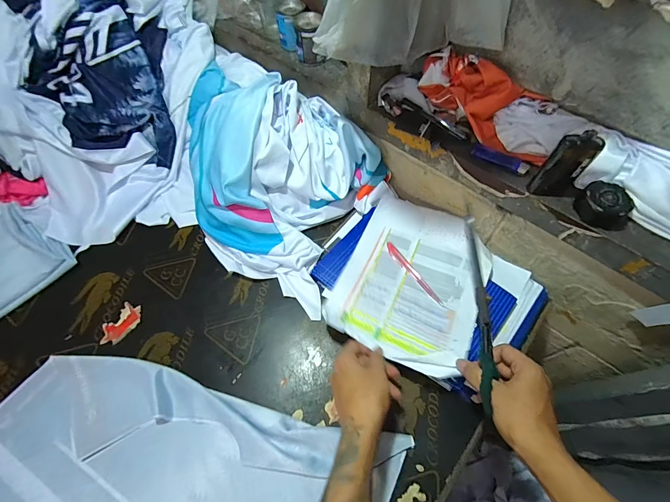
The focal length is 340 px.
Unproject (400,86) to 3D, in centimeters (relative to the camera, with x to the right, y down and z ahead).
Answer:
(10.6, -26.4, 54.9)

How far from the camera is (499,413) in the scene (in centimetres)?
38.7

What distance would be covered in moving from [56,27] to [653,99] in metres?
0.891

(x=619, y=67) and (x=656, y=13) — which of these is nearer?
(x=656, y=13)

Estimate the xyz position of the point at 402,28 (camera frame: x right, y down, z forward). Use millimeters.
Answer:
(85, -282, 432)

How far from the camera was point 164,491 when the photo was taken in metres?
0.446

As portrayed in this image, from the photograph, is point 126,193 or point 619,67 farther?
point 126,193

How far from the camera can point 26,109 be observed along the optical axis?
0.611 meters

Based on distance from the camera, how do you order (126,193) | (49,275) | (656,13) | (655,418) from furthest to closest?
1. (126,193)
2. (49,275)
3. (655,418)
4. (656,13)

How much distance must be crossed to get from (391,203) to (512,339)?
0.984 ft

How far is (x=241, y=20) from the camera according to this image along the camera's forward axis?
0.657 m

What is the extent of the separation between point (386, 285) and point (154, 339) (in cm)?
38.2

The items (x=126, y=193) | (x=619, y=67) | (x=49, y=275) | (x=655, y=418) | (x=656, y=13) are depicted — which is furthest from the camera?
(x=126, y=193)

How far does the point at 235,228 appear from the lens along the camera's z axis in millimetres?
591

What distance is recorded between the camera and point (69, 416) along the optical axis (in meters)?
0.491

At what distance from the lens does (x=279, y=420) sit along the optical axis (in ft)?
1.576

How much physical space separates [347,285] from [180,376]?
0.287 m

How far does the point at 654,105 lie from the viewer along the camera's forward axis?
38.5 centimetres

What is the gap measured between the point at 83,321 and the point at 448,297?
594mm

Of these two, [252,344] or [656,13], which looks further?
[252,344]

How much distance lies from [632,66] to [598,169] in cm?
12.1

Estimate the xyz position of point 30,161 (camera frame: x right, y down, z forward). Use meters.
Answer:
(-0.568, -0.168, 0.637)

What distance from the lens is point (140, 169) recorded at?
2.225 feet
